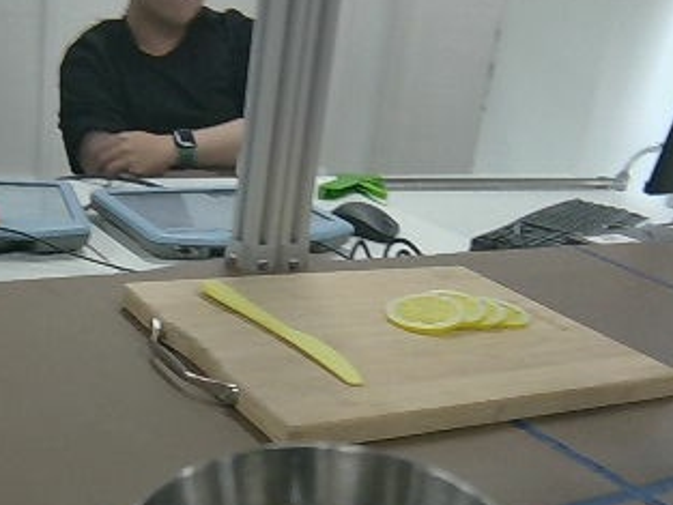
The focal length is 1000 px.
The camera sees pixel (x=573, y=336) at a depth of 31.5 inches.
The camera is separated from pixel (x=78, y=482) by 20.6 inches.
In camera coordinates, pixel (x=424, y=383) has a depth of 26.1 inches.
